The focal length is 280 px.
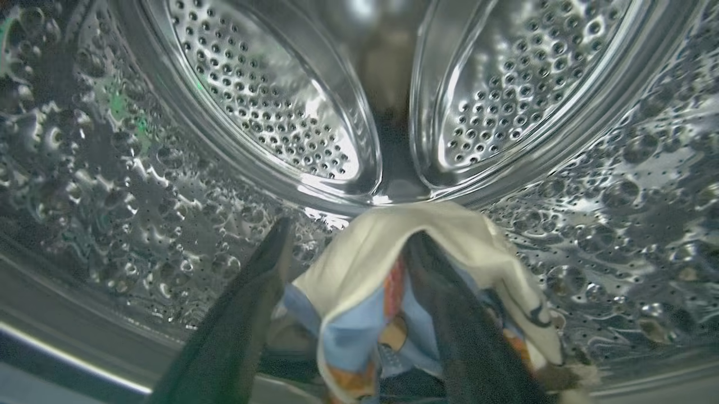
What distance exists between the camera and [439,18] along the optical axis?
255 mm

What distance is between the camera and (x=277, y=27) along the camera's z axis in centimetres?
28.5

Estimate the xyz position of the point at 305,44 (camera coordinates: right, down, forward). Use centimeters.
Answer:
(-5.5, -16.4, 29.2)

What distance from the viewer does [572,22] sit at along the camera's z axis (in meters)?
0.231

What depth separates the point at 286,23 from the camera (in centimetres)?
28.2

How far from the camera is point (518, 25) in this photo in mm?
254

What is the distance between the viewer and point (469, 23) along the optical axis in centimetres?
25.7

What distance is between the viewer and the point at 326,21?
0.275 m

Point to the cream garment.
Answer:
[387, 246]

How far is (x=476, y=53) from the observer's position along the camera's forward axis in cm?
27.6
